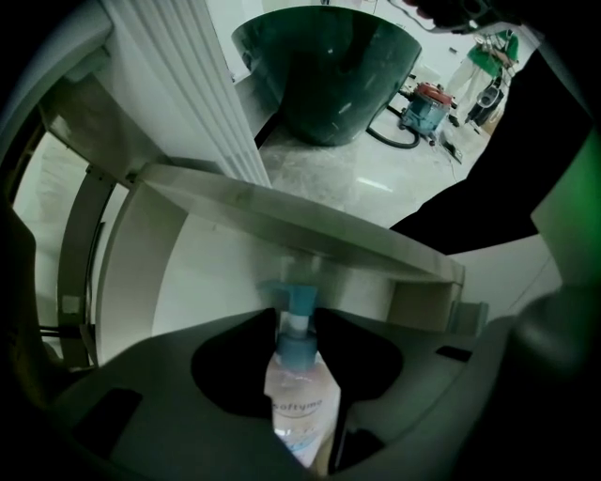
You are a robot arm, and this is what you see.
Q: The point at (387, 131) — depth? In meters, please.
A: 0.789m.
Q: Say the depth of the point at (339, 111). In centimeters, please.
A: 46.6cm.
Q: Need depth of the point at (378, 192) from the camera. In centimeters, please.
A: 69.4cm.
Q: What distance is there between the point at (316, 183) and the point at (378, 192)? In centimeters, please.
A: 34.4cm.
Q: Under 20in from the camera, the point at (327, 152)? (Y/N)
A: N.
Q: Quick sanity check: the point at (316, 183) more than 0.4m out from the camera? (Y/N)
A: Y.
